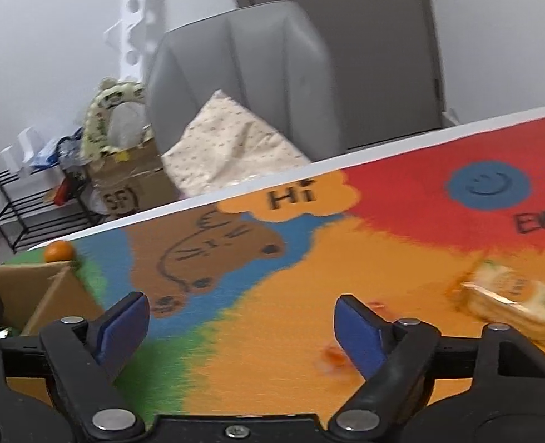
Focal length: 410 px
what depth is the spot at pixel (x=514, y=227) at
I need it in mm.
331 millimeters
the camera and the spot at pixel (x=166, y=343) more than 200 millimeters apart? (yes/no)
Yes
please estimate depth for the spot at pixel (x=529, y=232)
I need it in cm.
31.9 centimeters
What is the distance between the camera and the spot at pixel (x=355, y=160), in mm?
496 millimeters
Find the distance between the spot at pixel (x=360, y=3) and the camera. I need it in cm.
163.6 centimeters
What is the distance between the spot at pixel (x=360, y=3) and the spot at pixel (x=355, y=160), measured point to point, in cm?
147.4 centimeters
